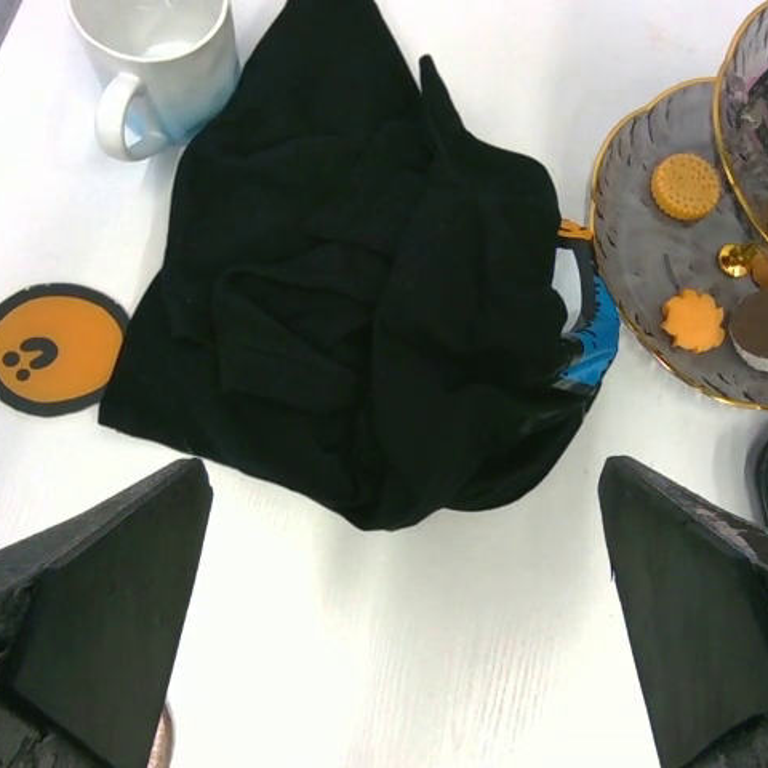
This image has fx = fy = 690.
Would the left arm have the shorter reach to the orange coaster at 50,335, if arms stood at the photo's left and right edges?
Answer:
Yes.
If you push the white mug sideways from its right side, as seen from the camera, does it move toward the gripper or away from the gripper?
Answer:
Away from the gripper.
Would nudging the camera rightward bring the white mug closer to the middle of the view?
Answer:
No.
